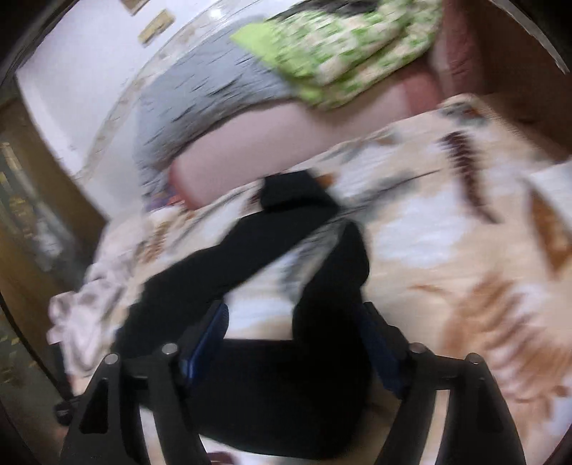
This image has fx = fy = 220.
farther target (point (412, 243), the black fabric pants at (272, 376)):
point (412, 243)
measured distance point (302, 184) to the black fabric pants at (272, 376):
24.0 centimetres
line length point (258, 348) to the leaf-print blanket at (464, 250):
21.5 centimetres
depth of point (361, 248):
22.0 centimetres
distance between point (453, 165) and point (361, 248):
18.1 centimetres
